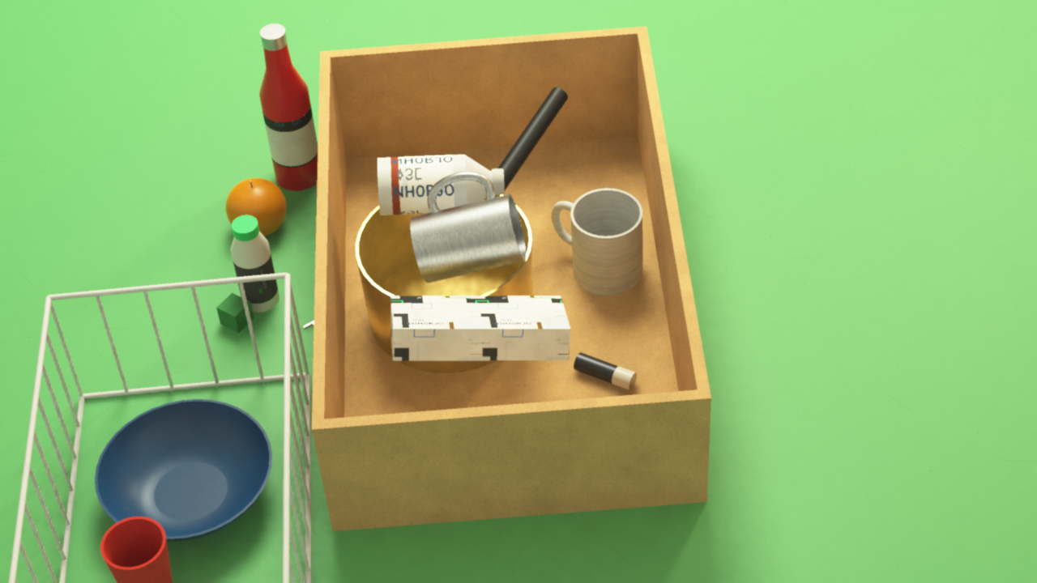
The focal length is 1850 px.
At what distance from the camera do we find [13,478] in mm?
2044

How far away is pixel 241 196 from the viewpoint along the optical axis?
2.246 m

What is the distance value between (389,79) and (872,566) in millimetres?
846

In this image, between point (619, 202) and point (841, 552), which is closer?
point (841, 552)

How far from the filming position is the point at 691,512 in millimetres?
1965

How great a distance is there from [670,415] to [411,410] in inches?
13.63

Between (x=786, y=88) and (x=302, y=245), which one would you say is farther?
(x=786, y=88)

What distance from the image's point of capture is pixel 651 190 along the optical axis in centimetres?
223.0

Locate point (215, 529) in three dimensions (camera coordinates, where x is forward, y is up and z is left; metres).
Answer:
(1.923, -0.247, 0.315)

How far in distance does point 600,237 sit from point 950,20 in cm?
70.2

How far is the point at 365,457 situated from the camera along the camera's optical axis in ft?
6.187

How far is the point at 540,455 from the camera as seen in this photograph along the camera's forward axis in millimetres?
1901

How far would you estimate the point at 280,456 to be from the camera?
204.7 cm

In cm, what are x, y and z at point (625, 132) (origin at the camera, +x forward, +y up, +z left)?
(237.3, 20.4, -13.6)

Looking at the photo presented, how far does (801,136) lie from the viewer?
2.368m

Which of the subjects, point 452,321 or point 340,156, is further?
point 340,156

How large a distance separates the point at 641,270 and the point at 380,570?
0.502 m
